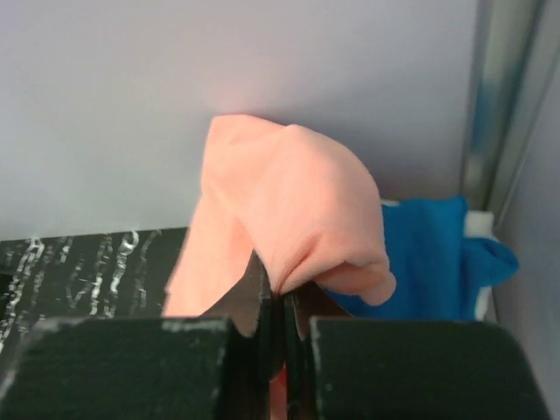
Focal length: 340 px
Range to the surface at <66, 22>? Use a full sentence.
The z-distance from the camera to the surface at <66, 22> is 7.3 inches.
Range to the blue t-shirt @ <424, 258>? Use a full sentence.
The z-distance from the camera to the blue t-shirt @ <424, 258> is 8.5 inches.
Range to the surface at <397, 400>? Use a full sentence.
The z-distance from the camera to the surface at <397, 400> is 1.2 inches.
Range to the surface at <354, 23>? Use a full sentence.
The z-distance from the camera to the surface at <354, 23> is 6.6 inches.
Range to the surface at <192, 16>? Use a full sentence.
The z-distance from the camera to the surface at <192, 16> is 6.8 inches.
